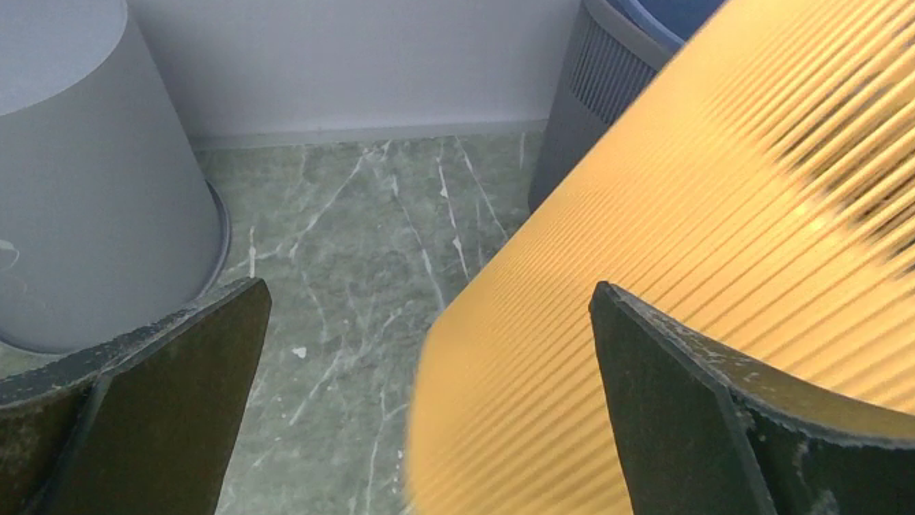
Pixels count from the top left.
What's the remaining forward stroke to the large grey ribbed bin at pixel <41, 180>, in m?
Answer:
about 0.185 m
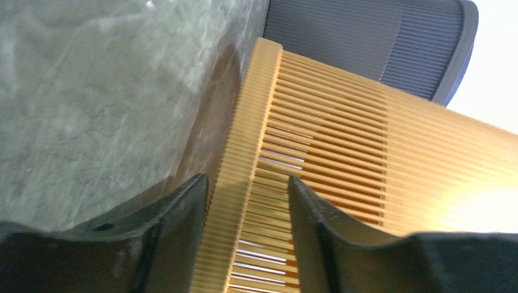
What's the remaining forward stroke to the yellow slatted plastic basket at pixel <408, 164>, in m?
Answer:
about 0.015 m
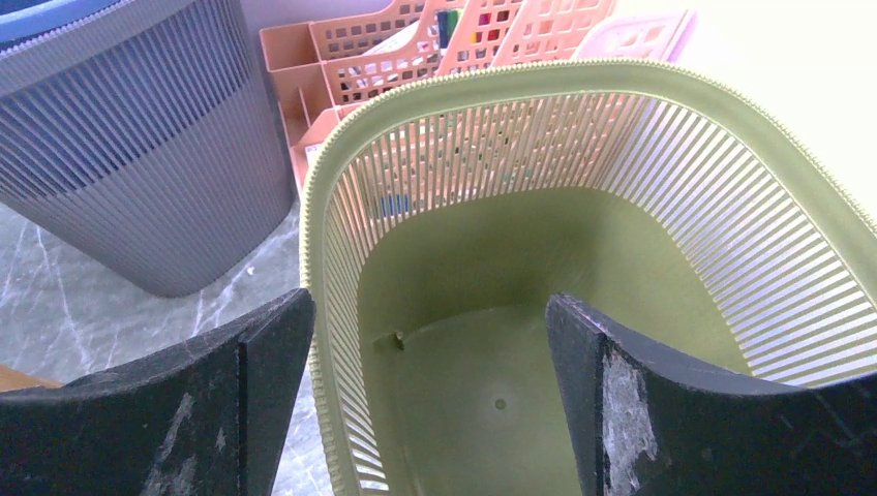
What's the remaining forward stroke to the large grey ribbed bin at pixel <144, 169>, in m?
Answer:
about 0.169 m
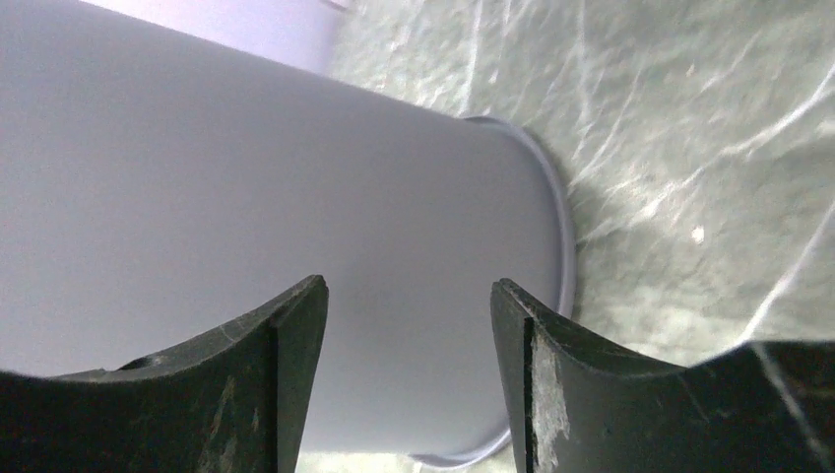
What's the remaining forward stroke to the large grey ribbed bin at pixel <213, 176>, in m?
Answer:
about 0.042 m
